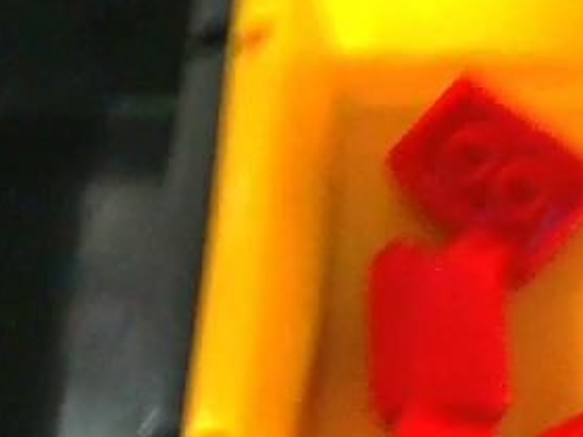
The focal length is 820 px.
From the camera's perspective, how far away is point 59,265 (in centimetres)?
25.8

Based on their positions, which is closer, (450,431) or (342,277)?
(450,431)

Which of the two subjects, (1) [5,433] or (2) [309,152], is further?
(1) [5,433]

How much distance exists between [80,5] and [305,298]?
0.10 meters

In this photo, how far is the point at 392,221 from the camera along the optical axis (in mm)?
236

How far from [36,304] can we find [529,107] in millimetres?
159

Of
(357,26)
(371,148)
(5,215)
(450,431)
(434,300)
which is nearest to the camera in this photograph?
(450,431)

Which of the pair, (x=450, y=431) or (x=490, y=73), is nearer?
(x=450, y=431)

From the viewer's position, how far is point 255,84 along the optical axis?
17.6cm

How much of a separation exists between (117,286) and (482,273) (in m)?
0.11

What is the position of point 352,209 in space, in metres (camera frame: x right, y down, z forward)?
(0.017, -0.002, 0.238)

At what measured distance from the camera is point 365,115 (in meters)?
0.24

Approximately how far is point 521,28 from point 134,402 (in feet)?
0.48

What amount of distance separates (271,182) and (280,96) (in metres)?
0.02

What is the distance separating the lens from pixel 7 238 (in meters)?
0.27

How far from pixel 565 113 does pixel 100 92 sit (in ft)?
0.46

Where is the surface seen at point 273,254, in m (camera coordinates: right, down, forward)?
(-0.004, 0.008, 0.173)

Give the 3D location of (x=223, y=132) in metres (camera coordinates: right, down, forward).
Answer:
(-0.014, -0.018, 0.175)

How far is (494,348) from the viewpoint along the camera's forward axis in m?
0.19

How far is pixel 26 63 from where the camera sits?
250 mm

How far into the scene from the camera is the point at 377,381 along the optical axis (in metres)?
0.19

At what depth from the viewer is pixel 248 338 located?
0.16 m

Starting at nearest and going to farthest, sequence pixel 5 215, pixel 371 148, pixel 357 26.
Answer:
pixel 357 26 < pixel 371 148 < pixel 5 215
